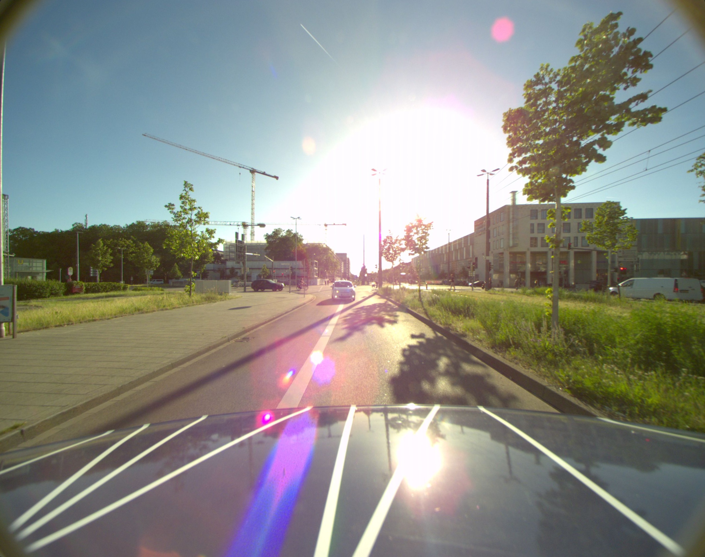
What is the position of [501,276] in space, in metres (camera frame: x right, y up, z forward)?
(41.02, 1.25, 68.99)

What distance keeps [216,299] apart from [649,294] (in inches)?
1242

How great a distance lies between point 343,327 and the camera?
28.8 feet

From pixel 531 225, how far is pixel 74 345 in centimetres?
7811

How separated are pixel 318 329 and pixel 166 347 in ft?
13.5

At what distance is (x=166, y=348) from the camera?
588 cm

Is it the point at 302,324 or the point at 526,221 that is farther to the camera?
the point at 526,221

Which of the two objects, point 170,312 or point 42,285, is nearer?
point 170,312

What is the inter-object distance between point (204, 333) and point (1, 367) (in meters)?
3.50

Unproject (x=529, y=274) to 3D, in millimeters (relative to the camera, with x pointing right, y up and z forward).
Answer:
(44447, 1708, 62666)

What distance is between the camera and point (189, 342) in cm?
646

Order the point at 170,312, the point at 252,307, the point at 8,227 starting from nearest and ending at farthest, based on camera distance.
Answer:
the point at 170,312 < the point at 252,307 < the point at 8,227

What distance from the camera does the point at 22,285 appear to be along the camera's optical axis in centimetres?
1878

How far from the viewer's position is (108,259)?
107ft

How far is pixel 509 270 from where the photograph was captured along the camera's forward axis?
207 ft

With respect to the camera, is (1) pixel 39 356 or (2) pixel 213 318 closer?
(1) pixel 39 356

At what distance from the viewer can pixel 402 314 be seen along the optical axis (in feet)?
37.6

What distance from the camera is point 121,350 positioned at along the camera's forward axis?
5631mm

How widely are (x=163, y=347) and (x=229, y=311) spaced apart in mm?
6179

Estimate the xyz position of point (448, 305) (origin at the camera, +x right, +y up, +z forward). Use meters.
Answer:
(3.90, -1.02, 10.23)

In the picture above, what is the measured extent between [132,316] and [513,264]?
76.7 metres

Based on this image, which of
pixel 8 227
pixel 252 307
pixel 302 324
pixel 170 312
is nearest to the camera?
pixel 302 324

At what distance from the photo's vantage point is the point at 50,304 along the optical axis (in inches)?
640
